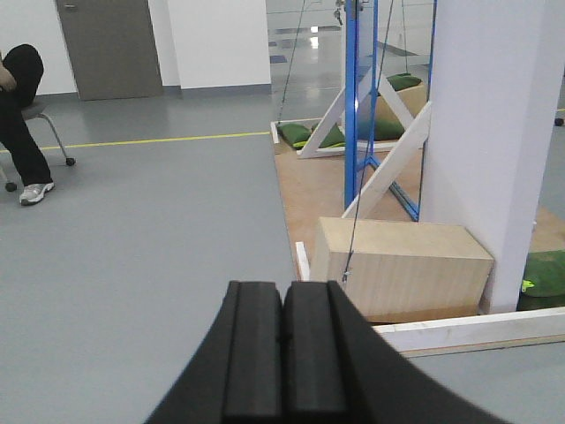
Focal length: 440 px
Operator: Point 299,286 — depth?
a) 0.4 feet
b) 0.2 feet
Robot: a
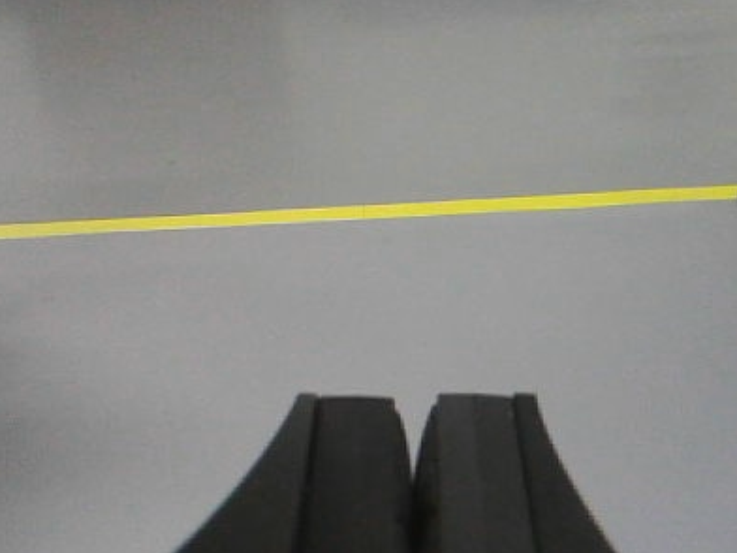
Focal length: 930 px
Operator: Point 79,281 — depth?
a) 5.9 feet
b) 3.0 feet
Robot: a
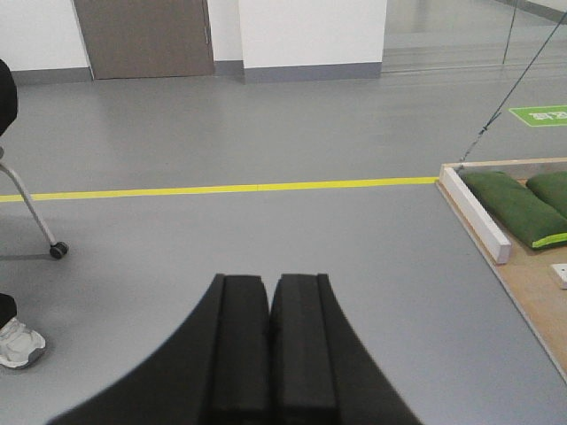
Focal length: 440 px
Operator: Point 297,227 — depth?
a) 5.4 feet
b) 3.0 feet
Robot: a
